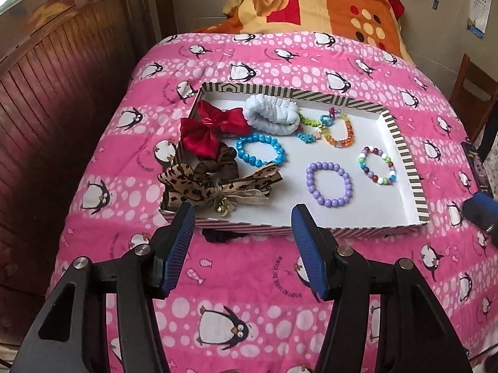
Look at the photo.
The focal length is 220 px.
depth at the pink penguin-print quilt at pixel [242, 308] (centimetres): 19
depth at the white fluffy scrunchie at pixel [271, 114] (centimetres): 30
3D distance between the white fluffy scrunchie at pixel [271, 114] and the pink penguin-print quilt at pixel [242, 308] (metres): 0.25
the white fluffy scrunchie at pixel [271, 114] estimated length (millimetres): 82
